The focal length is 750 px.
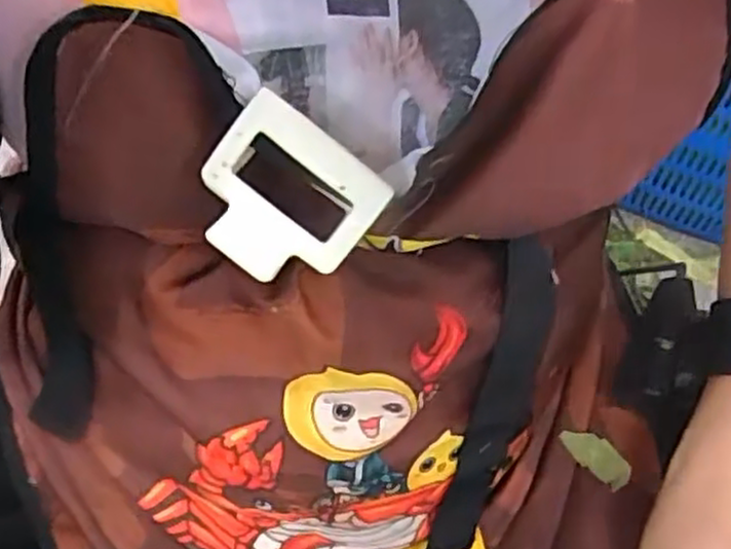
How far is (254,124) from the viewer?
0.721 feet

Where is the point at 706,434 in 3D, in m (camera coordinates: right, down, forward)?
(0.147, 0.069, 0.325)

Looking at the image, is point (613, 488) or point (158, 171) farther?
point (613, 488)

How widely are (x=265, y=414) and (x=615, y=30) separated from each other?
202 mm

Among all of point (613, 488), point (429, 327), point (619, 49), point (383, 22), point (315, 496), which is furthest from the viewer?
point (613, 488)

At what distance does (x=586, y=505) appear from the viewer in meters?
0.396

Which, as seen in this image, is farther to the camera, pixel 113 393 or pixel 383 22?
pixel 113 393

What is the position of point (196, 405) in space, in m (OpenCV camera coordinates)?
(-0.072, 0.056, 0.320)

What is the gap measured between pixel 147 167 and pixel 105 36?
41 millimetres

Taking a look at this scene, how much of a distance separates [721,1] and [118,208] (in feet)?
0.648

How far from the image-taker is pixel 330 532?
1.225 ft

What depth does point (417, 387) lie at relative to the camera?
0.311 metres

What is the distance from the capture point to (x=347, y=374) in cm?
29.7

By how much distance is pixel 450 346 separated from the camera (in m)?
0.309

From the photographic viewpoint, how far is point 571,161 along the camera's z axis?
22.6 cm

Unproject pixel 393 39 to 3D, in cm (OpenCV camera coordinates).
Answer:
(0.9, -7.4, 23.8)

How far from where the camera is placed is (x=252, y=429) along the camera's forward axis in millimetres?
321

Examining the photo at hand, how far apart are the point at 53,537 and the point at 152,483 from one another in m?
0.063

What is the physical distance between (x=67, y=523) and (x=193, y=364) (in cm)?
14.4

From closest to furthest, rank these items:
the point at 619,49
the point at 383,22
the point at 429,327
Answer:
the point at 619,49 → the point at 383,22 → the point at 429,327

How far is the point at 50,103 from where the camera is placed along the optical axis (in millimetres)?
215

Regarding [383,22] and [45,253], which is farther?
[45,253]

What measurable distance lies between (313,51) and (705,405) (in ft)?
0.748
